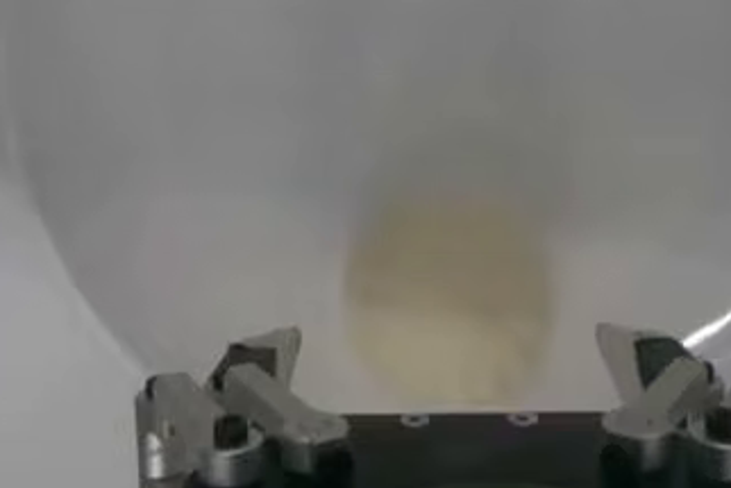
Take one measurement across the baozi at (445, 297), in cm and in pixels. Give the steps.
Physical size ~ 8.4 cm
Edges: (343, 297), (552, 297)
Size in pixels = 552 - 343 = 209 px
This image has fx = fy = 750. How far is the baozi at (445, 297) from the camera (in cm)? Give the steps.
Distance = focal length * physical size / size in pixels = 750 * 8.4 / 209 = 30.1 cm
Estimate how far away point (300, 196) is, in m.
0.276
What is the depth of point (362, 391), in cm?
28.9
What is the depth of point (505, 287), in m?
0.298
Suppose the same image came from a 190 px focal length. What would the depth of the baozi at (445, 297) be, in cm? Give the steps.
Distance = focal length * physical size / size in pixels = 190 * 8.4 / 209 = 7.6 cm
